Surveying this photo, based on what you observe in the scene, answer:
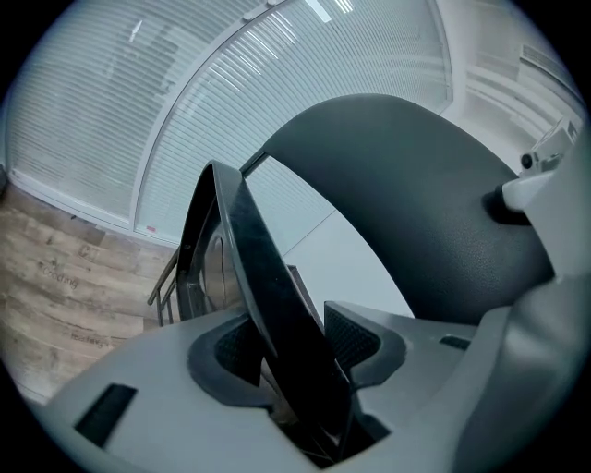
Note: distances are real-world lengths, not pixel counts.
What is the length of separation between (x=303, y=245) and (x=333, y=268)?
0.35 meters

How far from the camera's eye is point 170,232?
63.7 centimetres

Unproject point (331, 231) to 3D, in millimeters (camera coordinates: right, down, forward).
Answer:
(289, -35, 1133)

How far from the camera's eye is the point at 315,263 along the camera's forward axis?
1257mm

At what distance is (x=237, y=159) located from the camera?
0.55m

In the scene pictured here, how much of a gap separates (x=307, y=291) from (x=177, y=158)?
4.570 ft

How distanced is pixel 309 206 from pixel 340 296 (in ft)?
2.63

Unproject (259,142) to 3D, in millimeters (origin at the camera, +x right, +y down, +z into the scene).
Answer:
(-163, -407, 534)

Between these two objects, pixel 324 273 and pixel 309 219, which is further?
pixel 324 273

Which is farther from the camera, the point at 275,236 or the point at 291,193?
the point at 275,236

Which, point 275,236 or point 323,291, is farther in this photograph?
point 323,291

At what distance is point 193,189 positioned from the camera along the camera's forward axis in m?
0.55

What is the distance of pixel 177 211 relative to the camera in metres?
0.58

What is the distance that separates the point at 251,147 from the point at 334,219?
804mm

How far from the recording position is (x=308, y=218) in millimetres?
1030

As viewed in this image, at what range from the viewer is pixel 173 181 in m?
0.48

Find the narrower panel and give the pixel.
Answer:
(263, 267)

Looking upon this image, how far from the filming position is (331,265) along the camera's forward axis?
1.16m
